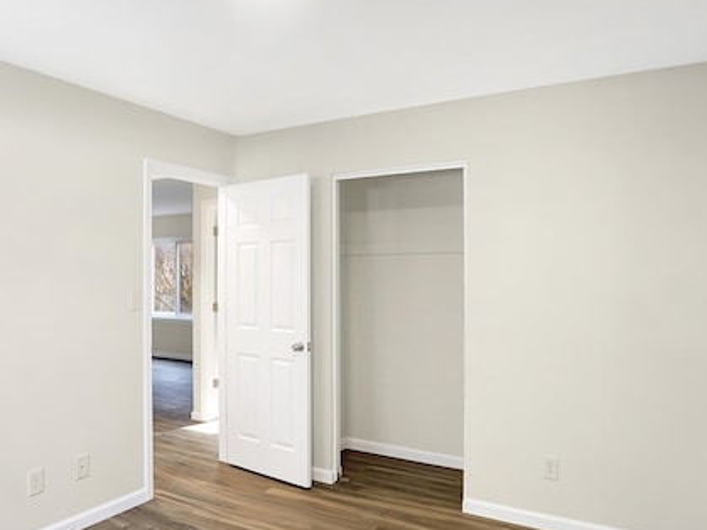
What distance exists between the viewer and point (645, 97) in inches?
120

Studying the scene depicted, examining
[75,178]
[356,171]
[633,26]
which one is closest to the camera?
[633,26]

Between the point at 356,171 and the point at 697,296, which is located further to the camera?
the point at 356,171

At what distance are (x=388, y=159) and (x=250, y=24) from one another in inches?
60.1

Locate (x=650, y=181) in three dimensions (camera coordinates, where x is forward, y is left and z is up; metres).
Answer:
(3.02, -1.47, 0.41)

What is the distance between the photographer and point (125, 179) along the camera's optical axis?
328cm

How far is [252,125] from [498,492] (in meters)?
2.81

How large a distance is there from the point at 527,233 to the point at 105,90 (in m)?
2.49

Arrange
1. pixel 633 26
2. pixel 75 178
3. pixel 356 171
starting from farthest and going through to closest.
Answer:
pixel 356 171 > pixel 75 178 > pixel 633 26

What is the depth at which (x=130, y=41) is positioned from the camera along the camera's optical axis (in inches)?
96.8

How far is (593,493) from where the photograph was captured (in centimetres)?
309

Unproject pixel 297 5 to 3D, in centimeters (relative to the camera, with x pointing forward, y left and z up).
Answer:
(219, 22, 98)

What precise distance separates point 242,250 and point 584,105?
2323 millimetres

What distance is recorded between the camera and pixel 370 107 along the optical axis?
11.8 ft

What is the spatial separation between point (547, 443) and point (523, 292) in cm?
83

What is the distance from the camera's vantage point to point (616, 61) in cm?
291

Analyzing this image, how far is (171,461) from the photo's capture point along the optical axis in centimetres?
411

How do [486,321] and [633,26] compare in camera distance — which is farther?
[486,321]

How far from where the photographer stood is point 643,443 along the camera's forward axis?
9.83 ft

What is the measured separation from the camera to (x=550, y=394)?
320cm

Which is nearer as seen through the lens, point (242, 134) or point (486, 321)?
point (486, 321)

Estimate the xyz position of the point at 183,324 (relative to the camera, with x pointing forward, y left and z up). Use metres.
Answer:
(9.11, 2.82, -0.99)

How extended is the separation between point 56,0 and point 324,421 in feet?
9.49
